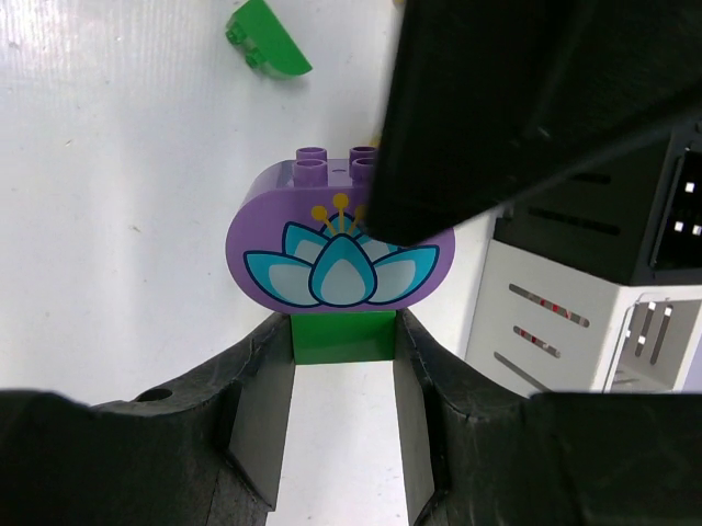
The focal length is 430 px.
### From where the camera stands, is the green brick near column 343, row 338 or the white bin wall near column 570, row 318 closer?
green brick

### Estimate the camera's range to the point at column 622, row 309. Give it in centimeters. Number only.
27.3

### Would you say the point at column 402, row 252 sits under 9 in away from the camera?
Yep.

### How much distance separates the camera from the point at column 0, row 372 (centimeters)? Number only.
25.9

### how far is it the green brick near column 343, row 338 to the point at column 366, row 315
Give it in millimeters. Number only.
11

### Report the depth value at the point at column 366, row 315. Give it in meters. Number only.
0.131

